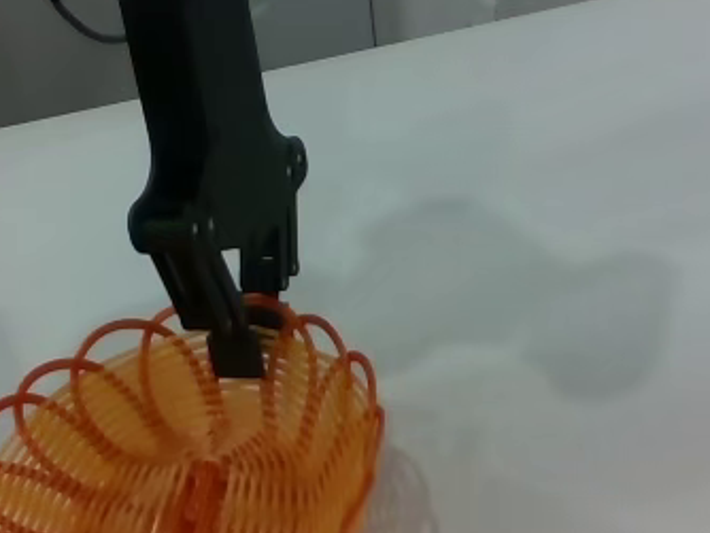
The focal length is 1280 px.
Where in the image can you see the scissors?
I don't see the scissors anywhere in the frame.
Give a pixel on a yellow basket, and its distance along the optical axis in mm.
(156, 521), 437 mm
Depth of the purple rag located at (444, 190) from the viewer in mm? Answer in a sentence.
I can't spot any purple rag.
What distance separates the point at (385, 385) from the camera in mm? Answer in a sentence.
I'd say 528 mm.
